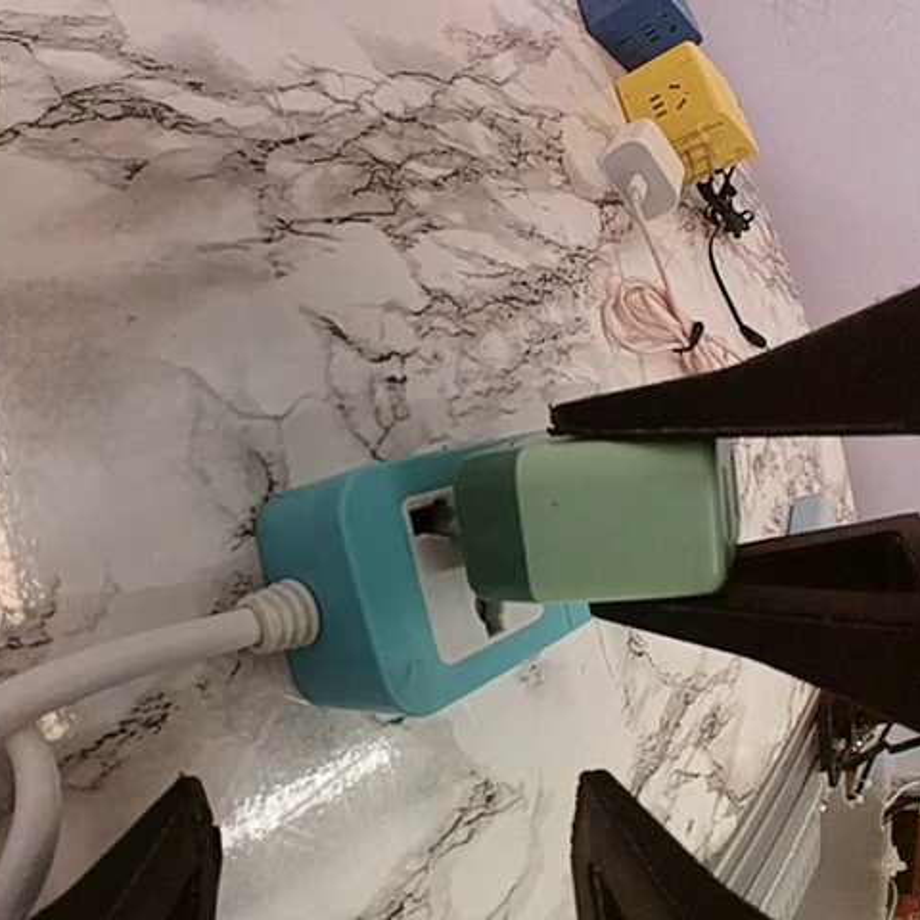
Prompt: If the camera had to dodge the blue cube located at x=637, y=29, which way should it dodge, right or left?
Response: left

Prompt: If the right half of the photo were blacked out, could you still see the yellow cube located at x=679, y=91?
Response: no

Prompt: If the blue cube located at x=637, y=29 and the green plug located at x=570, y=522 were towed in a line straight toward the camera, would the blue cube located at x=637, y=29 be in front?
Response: no

